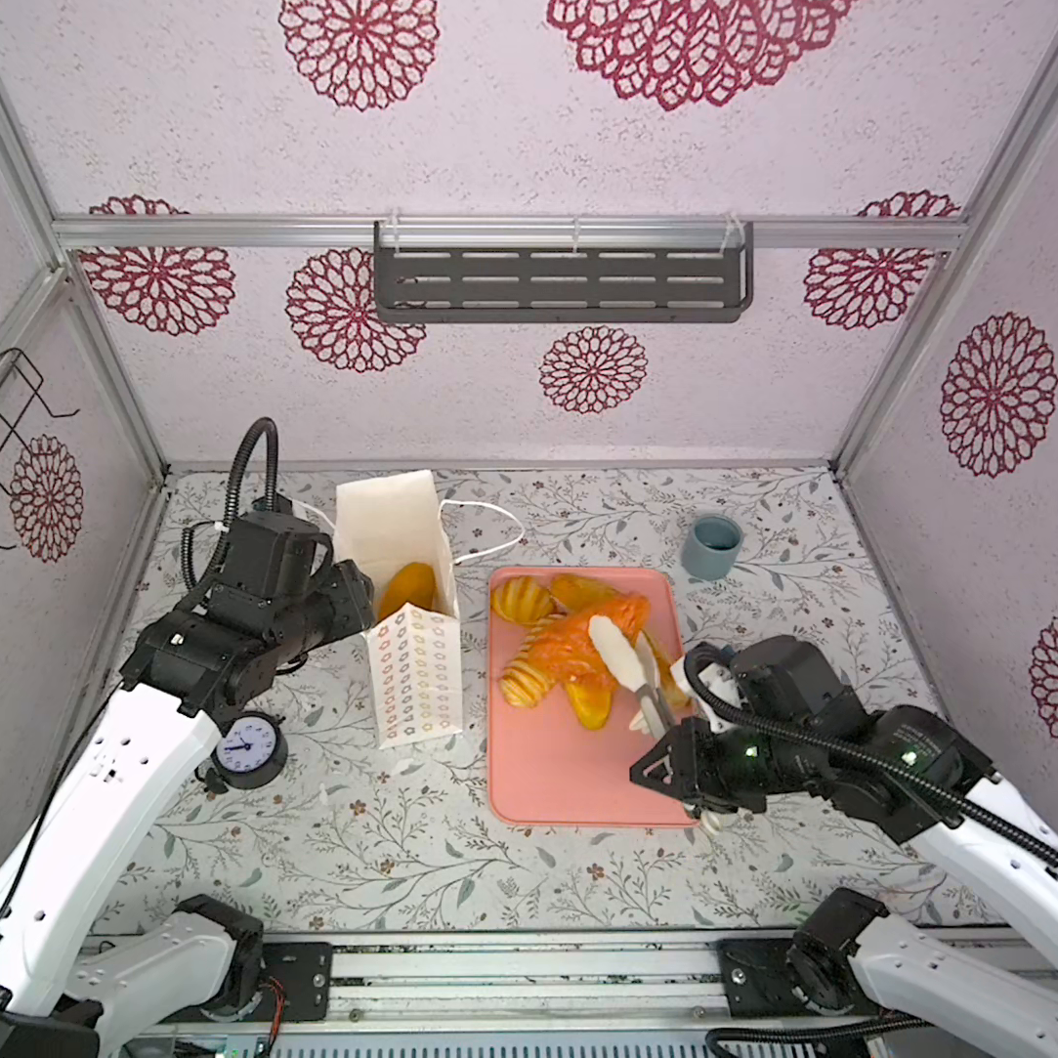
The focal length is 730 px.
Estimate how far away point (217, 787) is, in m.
0.884
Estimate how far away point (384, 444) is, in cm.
126.0
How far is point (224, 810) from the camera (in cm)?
87.4
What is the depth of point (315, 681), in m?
0.985
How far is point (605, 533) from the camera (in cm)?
115.1
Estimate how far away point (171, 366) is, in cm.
112.4
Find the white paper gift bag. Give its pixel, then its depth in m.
(414, 656), 0.801 m
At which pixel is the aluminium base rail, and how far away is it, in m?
(760, 979), 0.751 m
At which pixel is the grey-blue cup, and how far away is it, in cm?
(711, 548), 104.9 cm
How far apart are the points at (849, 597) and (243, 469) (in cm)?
91.1
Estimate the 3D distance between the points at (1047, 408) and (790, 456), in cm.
44.1
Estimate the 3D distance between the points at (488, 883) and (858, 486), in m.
0.934
